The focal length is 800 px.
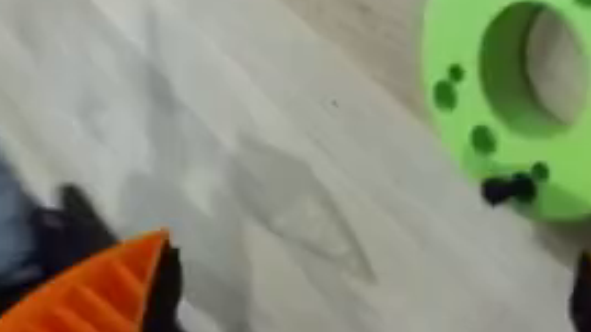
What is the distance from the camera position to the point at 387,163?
307 millimetres

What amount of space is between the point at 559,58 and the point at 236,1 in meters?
0.172

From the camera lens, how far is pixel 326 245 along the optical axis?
350 millimetres

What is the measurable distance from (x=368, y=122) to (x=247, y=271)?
132mm

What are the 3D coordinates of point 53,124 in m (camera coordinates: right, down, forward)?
(-0.164, -0.028, 0.575)

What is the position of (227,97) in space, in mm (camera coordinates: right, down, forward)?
(-31, -32, 388)

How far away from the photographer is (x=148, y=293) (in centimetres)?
18.3

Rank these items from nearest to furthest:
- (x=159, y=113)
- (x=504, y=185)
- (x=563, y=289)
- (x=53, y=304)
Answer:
(x=53, y=304)
(x=504, y=185)
(x=563, y=289)
(x=159, y=113)

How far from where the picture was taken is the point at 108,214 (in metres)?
0.532

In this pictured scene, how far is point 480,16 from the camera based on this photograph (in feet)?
0.760

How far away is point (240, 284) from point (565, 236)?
0.209m

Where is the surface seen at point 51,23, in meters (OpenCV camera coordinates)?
(-0.152, -0.089, 0.537)

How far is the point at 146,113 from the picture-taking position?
1.508 ft

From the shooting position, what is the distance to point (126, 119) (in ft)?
1.574

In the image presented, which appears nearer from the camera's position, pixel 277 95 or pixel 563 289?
pixel 563 289

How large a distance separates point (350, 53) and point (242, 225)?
0.126 meters

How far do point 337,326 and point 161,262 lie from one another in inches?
7.16

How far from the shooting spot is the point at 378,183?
31.3 centimetres

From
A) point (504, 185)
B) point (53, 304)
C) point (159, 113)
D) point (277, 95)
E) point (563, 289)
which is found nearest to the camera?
point (53, 304)

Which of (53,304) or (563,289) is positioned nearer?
(53,304)

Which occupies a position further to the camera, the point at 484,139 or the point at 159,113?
the point at 159,113

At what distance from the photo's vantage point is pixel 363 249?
1.083 ft

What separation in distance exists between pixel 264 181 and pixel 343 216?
0.183ft
